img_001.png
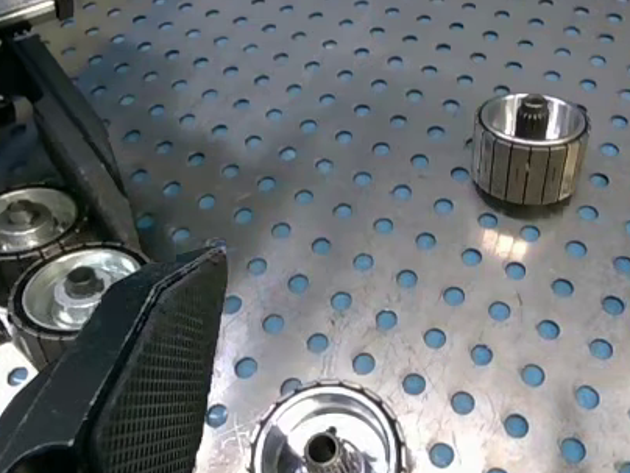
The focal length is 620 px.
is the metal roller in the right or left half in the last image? right
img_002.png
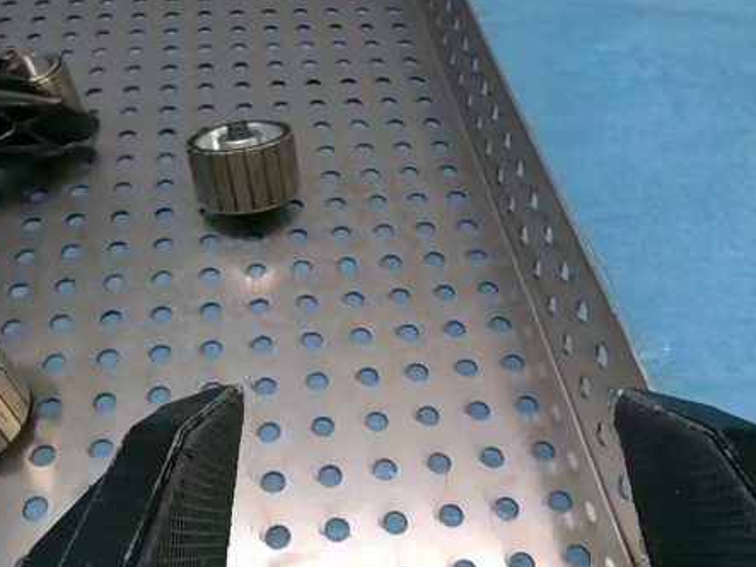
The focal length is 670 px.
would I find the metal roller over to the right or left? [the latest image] left
